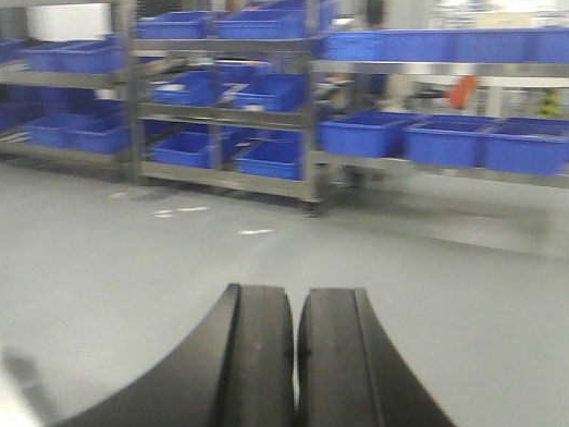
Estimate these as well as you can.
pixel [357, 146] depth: 2.6 m
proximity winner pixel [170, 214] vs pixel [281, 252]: Pixel [281, 252]
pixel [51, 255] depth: 2.4 m
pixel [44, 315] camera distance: 1.9 m
